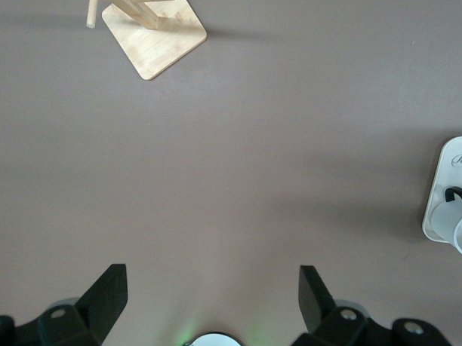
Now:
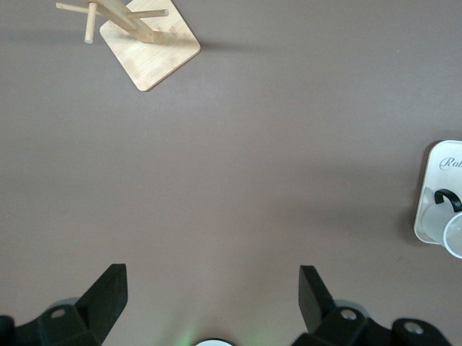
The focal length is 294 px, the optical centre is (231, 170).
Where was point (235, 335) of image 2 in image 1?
[236, 329]
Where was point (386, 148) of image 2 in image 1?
[396, 143]
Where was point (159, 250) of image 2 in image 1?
[161, 243]
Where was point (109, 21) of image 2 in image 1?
[111, 5]
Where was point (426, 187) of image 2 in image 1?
[436, 184]
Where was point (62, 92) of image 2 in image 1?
[63, 79]
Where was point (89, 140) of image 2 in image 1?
[90, 130]
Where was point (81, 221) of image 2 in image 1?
[82, 213]
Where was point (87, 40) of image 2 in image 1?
[89, 24]
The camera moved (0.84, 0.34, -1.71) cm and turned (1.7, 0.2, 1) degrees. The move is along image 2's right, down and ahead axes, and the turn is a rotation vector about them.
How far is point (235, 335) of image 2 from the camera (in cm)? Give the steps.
Match in image 1: (236, 329)
Lens distortion: small
Without the rotation = (236, 329) rotated by (-1.7, -0.2, -1) degrees = (238, 340)
Disparity in y = 340 − 335 = 5 px, too small to triangulate
Depth by eye ≈ 70.7 cm
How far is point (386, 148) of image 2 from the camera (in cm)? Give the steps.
Match in image 1: (396, 143)
Lens distortion: small
Without the rotation = (396, 143) rotated by (-1.7, -0.2, -1) degrees = (394, 149)
Disparity in x = 394 − 386 = 8 px, too small to triangulate
Depth by eye ≈ 60.7 cm
